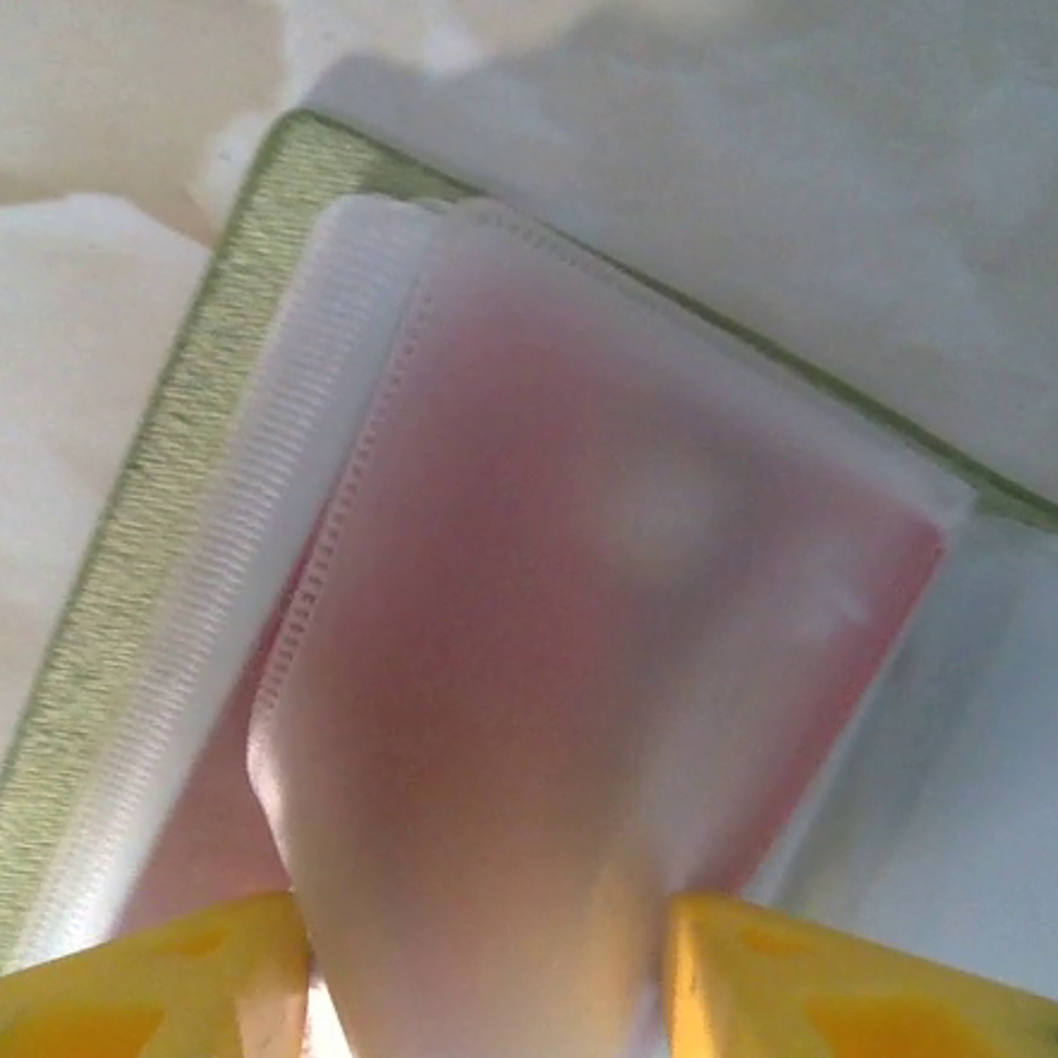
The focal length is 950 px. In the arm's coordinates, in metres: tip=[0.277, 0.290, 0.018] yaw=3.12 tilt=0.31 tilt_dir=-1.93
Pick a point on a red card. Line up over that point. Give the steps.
Red card: pixel (602, 599)
Spot straight below the gripper: (488, 940)
Gap right in the picture ≈ 0.011 m
Gap up in the picture ≈ 0.034 m
Picture right, in the arm's axes = (cos(yaw), sin(yaw)) = (cos(3.12), sin(3.12)) = (-1.000, 0.022)
Picture up, in the arm's axes = (-sin(yaw), cos(yaw)) = (-0.022, -1.000)
Move = gap right × picture right + gap up × picture up = 0.011 × (-1.000, 0.022) + 0.034 × (-0.022, -1.000) = (-0.012, -0.034) m
New position = tip + move = (0.277, 0.290) + (-0.012, -0.034) = (0.265, 0.256) m
Length of the move = √((-0.012)² + (-0.034)²) = 0.036 m
Already lined up (within 0.02 m)? 0.036 ≥ 0.02, so no
